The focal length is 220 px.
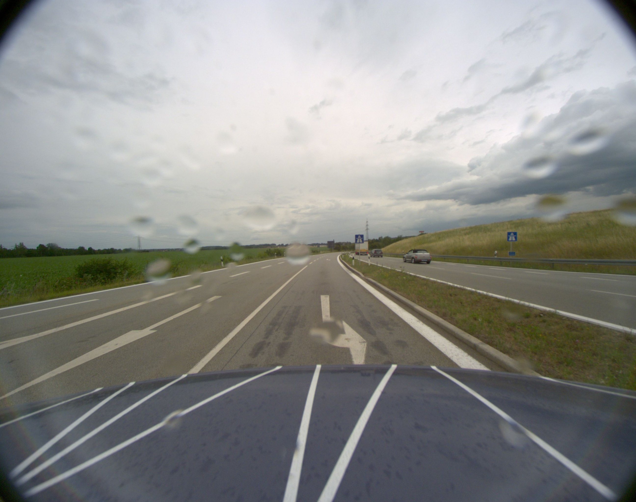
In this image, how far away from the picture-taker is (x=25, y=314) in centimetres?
667

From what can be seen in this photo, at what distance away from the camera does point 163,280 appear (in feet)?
43.1

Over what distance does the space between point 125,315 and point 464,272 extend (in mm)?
17822

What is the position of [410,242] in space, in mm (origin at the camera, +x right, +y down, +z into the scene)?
(23221, -2875, 56770)

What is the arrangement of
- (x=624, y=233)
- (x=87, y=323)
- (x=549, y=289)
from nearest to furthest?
(x=87, y=323), (x=549, y=289), (x=624, y=233)

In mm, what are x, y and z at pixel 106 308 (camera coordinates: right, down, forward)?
(-6269, 1634, 6578)

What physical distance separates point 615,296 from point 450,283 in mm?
4536

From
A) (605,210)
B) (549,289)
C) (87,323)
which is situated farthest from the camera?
(605,210)

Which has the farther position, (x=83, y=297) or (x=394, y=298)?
(x=83, y=297)

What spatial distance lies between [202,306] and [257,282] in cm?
451

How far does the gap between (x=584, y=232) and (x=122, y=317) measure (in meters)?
38.7

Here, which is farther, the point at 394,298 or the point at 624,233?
the point at 624,233

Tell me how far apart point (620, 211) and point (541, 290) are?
129 ft

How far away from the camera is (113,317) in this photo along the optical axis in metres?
5.68

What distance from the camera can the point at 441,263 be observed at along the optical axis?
78.3ft

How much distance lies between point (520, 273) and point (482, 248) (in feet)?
57.1

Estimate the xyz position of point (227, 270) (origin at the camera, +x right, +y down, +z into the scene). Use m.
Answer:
(-7.66, 1.39, 18.63)

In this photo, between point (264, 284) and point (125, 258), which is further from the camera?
point (125, 258)

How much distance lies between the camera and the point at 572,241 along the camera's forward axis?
22.0 m

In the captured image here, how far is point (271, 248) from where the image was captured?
152 feet

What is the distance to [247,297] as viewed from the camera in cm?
776

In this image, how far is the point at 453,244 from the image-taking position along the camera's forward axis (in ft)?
122

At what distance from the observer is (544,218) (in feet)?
132
